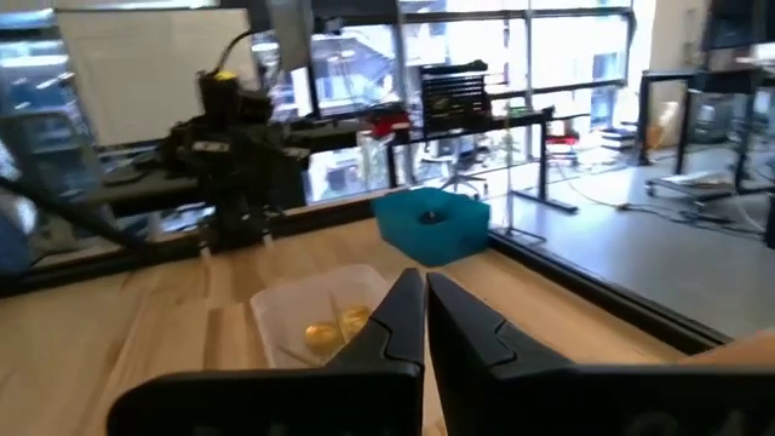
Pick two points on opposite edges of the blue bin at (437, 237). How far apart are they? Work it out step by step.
Real size: about 18.0 cm
Edges: (379, 227), (487, 227)
Size in pixels = 487 - 379 = 108 px
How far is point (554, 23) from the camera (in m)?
4.160
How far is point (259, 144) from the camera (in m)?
0.533
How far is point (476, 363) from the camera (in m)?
0.062
